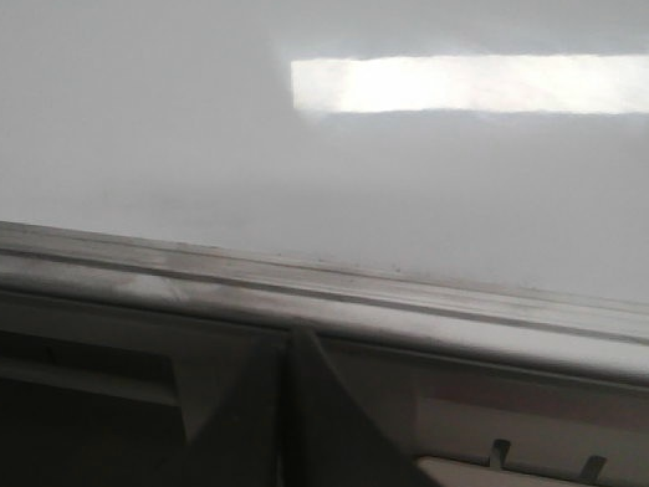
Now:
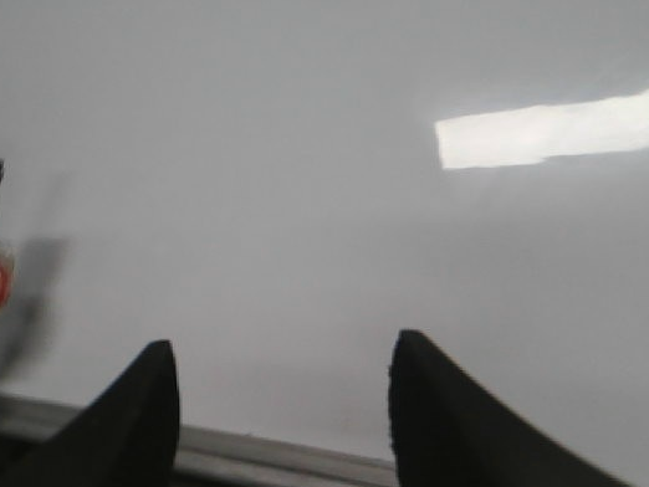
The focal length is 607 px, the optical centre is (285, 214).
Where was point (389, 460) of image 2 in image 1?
[151, 239]
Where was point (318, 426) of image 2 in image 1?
[65, 205]
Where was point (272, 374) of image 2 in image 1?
[9, 143]
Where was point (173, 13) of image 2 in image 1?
out of view
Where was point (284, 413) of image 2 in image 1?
[20, 190]
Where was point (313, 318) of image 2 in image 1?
[71, 71]
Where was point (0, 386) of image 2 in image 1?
out of view
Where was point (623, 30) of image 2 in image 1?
out of view
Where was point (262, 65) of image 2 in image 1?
out of view
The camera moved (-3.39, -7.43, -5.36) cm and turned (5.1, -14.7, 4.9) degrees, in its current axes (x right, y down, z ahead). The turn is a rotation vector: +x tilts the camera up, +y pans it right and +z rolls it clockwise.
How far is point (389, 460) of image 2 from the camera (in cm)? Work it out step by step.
In image 1: (151, 239)
Lens distortion: small
Corrected for the turn = (151, 239) rotated by (-5.1, 14.7, -4.9) degrees = (313, 297)
Shift in y = 297 - 460 = -163 px
Pixels from centre = 297 - 214 = 83 px
Depth = (focal length · move down - pixels from centre · move ahead) / shift = (607 · (-7.43) - 83 · (-5.36)) / (-163) = (-4510.01 - (-444.88)) / (-163) = -4065.13 / (-163) = 24.9 cm
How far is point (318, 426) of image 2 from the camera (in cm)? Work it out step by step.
In image 1: (65, 205)
Lens distortion: small
Corrected for the turn = (65, 205) rotated by (-5.1, 14.7, -4.9) degrees = (231, 270)
Shift in y = 270 - 426 = -156 px
Pixels from centre = 270 - 214 = 56 px
Depth = (focal length · move down - pixels from centre · move ahead) / shift = (607 · (-7.43) - 56 · (-5.36)) / (-156) = (-4510.01 - (-300.16)) / (-156) = -4209.85 / (-156) = 27.0 cm
